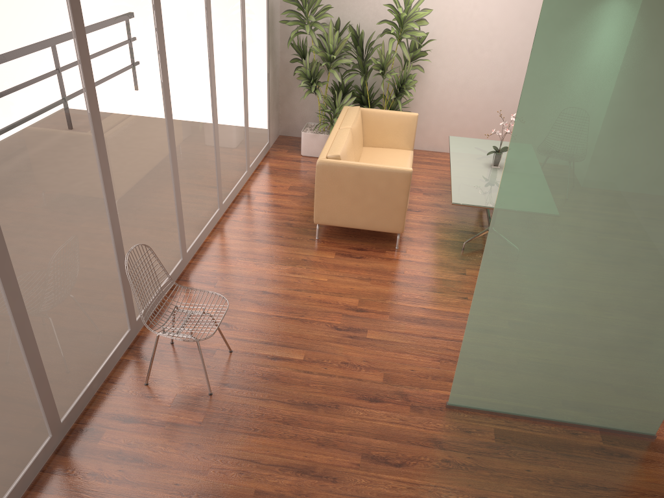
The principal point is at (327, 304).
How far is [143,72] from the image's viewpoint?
3.79 meters

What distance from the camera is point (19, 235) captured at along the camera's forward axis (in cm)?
276

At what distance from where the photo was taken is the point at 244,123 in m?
6.24

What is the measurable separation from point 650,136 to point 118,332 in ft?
10.9

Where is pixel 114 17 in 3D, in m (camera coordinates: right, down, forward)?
(-1.25, -1.67, 3.34)

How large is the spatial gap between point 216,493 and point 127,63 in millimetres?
2648

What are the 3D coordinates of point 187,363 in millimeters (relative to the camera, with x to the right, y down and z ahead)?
(-982, 412, 4009)

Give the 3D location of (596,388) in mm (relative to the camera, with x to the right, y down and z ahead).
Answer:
(1649, 516, 3508)

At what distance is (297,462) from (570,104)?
2366 mm

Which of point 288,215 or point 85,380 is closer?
point 85,380

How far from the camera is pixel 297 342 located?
427cm

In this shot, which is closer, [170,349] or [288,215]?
[170,349]

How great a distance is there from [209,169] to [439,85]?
11.7 feet

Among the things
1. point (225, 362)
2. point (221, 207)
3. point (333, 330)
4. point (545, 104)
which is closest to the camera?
point (545, 104)

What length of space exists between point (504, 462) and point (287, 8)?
609cm

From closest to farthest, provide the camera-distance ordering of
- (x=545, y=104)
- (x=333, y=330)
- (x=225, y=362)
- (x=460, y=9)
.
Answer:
(x=545, y=104)
(x=225, y=362)
(x=333, y=330)
(x=460, y=9)

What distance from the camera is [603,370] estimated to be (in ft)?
11.2

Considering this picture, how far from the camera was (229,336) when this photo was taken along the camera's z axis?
14.0ft

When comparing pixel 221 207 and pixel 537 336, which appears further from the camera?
pixel 221 207

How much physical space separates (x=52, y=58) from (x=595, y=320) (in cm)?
319

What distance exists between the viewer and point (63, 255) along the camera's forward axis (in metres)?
3.15

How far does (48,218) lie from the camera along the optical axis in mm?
2967

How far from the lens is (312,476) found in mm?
3272
